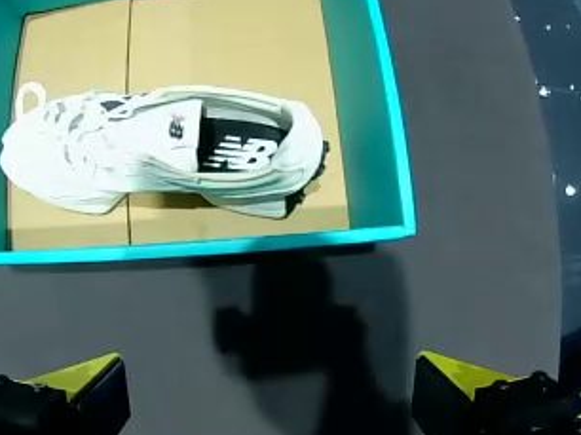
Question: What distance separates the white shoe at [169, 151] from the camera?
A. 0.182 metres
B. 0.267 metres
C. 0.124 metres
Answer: B

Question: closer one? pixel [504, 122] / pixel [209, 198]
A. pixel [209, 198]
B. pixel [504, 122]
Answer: A

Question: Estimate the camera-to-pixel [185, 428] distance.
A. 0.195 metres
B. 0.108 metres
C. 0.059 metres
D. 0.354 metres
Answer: D

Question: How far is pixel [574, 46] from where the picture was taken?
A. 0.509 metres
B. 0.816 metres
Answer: A

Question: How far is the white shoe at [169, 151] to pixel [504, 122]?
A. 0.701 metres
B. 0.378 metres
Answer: B

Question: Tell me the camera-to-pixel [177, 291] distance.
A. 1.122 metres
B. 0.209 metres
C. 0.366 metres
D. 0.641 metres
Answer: C

